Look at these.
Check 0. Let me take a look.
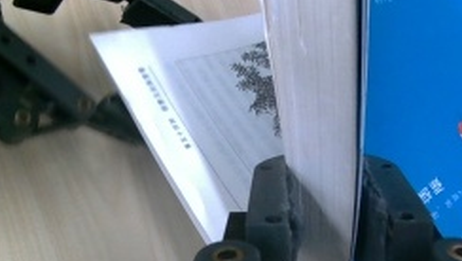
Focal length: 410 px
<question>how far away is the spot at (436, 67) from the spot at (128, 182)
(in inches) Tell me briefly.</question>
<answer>Somewhere around 7.0 in.</answer>
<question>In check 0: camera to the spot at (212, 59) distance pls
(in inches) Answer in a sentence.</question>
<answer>The spot at (212, 59) sits about 7.6 in away.</answer>
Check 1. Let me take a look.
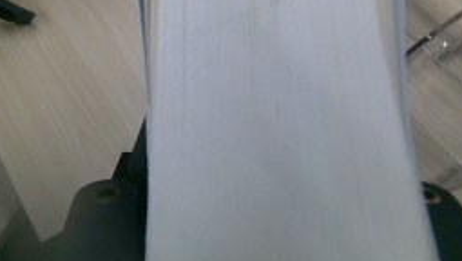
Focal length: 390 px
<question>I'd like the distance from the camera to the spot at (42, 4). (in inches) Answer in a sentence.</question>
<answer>Its depth is about 15.4 in.</answer>
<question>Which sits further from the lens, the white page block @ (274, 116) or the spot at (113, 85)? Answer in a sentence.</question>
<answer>That would be the spot at (113, 85).</answer>
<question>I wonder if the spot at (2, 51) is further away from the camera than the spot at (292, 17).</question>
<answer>Yes.</answer>
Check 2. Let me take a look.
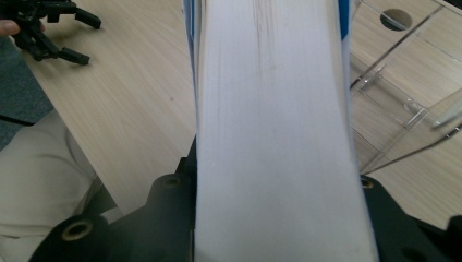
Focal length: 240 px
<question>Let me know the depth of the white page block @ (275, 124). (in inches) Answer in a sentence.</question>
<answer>That's 2.9 in.</answer>
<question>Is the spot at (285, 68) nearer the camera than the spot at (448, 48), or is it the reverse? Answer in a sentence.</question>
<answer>The spot at (285, 68) is in front.</answer>
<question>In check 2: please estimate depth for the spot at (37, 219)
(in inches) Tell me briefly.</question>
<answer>Roughly 15.9 in.</answer>
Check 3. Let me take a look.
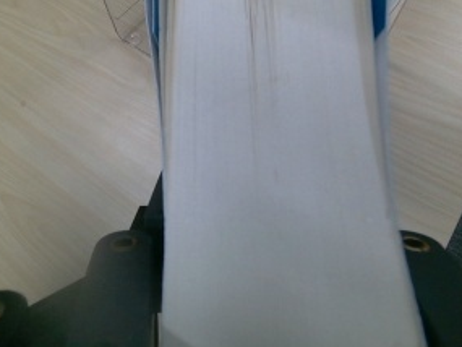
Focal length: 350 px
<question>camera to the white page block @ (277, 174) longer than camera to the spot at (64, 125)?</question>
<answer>No.</answer>
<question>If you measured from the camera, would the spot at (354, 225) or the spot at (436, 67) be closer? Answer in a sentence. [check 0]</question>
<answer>The spot at (354, 225) is closest.</answer>
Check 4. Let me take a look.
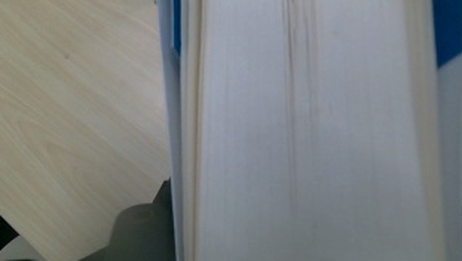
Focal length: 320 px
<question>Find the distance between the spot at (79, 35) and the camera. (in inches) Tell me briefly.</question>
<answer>14.2 in, roughly.</answer>
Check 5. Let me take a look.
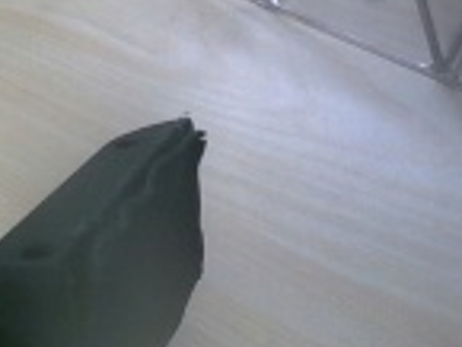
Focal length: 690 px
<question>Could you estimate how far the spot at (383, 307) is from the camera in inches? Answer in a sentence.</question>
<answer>The spot at (383, 307) sits about 8.5 in away.</answer>
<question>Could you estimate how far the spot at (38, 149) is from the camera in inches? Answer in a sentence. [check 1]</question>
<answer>It's about 13.5 in away.</answer>
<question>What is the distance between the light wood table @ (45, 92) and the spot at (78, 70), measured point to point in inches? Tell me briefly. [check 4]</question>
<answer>Straight line: 1.6 in.</answer>
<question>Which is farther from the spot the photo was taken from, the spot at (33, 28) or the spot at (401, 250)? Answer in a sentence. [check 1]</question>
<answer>The spot at (33, 28) is more distant.</answer>
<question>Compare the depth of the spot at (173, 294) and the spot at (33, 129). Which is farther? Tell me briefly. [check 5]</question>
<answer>The spot at (33, 129), by depth.</answer>
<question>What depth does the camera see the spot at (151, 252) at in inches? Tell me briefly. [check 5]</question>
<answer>Estimated at 3.5 in.</answer>
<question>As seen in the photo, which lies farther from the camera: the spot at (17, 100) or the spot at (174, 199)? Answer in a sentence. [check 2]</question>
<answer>The farther one is the spot at (17, 100).</answer>
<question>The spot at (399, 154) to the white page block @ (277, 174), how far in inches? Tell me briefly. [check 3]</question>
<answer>~11.0 in</answer>
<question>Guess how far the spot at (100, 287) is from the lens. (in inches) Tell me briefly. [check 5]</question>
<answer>Depth: 3.0 in.</answer>
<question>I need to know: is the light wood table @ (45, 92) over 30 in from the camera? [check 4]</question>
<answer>No.</answer>
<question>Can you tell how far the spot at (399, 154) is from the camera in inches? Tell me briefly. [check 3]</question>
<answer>12.5 in.</answer>
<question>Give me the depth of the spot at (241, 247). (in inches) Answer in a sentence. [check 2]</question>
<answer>The spot at (241, 247) sits about 2.5 in away.</answer>
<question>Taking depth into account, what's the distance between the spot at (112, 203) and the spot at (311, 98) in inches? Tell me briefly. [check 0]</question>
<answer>Approximately 6.0 in.</answer>
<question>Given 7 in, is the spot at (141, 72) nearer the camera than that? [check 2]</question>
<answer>No.</answer>
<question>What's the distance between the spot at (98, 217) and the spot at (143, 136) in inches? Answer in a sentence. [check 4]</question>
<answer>It comes to 3.2 in.</answer>
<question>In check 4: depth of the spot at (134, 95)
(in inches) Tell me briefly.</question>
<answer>Estimated at 13.0 in.</answer>
